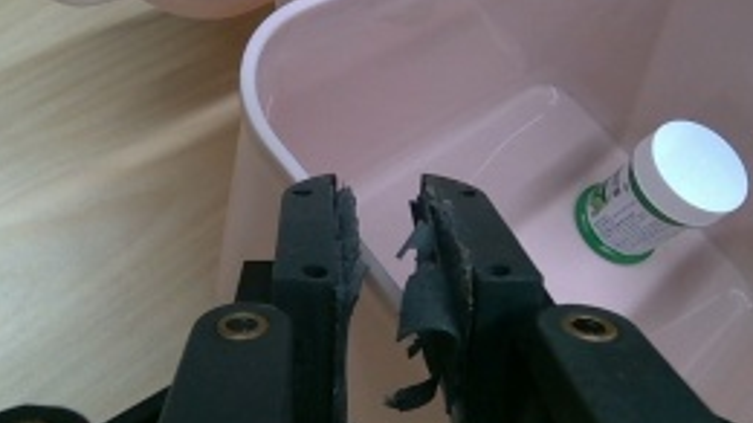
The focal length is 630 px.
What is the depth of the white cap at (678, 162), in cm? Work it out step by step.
True size: about 3.8 cm
Endpoints: (652, 136), (728, 211)
Size in pixels = sqrt((728 - 652)^2 + (211 - 136)^2) = 107 px
Depth = focal length * true size / size in pixels = 630 * 3.8 / 107 = 22.4 cm
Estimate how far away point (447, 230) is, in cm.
9.2
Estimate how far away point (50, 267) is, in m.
0.221
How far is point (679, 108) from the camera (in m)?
0.275
